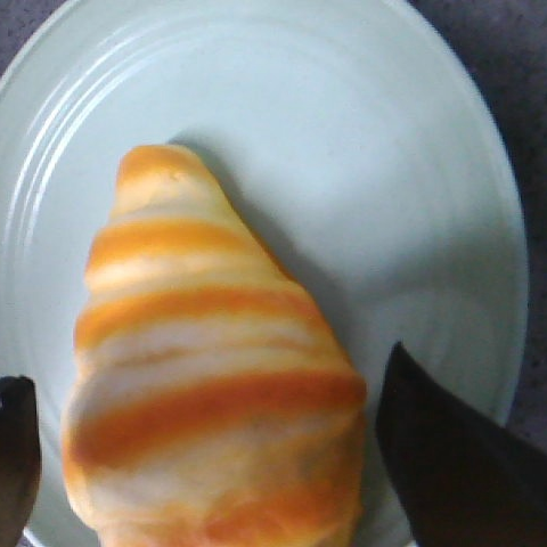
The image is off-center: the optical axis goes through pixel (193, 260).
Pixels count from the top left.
pos of the bread relative to cam, x right, y up, z backward, in meters (0.004, -0.033, -0.114)
